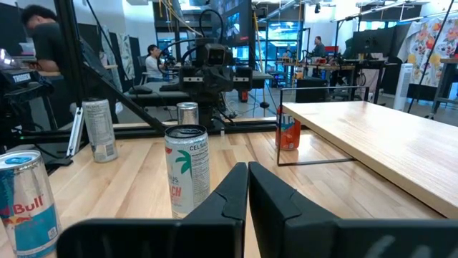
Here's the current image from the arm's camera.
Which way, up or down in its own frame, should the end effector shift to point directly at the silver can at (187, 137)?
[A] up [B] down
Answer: [B]
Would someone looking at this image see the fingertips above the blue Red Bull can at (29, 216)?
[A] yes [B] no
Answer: [A]
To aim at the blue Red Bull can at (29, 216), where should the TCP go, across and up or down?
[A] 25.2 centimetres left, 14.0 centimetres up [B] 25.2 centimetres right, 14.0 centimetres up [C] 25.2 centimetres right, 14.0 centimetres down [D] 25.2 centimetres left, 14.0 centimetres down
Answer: [D]
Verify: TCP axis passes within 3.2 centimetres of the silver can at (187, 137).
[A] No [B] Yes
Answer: [A]
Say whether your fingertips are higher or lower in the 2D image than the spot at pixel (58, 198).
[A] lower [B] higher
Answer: [B]
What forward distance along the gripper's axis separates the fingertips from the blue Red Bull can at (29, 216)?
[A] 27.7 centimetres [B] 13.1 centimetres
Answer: [B]
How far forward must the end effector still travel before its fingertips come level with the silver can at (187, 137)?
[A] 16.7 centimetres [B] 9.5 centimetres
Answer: [A]
